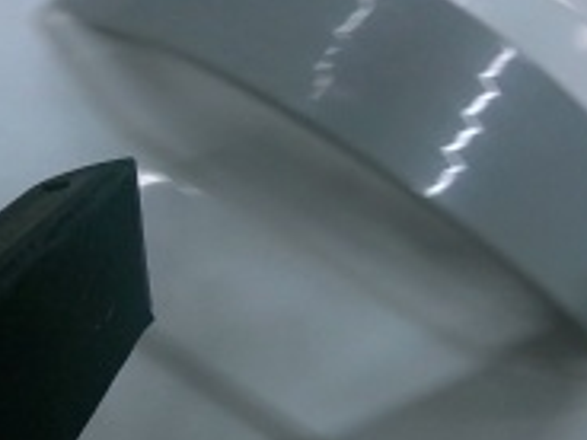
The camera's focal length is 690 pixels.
farther item, the spot at pixel (317, 250) vs the spot at pixel (4, 240): spot at pixel (317, 250)
depth difference (the spot at pixel (218, 154) farther than the spot at pixel (36, 416)) (centimetres): 5.5
the spot at pixel (62, 253) observed depth (centimetres): 7.7
the spot at pixel (151, 221) distance from viewpoint (centimetres): 13.1
